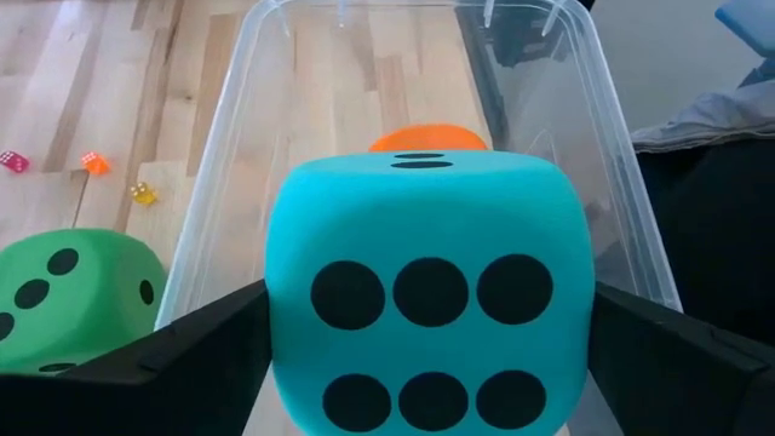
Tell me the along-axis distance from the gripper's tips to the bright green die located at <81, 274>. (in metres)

It's 0.100 metres.

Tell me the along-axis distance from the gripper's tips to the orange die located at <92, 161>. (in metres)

It's 0.240 metres.

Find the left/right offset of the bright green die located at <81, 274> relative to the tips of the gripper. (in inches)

That's 7.4 inches left.

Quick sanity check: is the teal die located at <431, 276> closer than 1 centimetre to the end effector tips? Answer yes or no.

No

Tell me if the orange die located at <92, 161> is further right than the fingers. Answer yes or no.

No

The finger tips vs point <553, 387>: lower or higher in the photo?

The finger tips are higher in the photo.

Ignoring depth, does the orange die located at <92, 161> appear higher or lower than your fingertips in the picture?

In the picture, the orange die located at <92, 161> appears higher than the fingertips.

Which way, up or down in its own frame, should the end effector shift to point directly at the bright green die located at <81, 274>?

You'd move down.

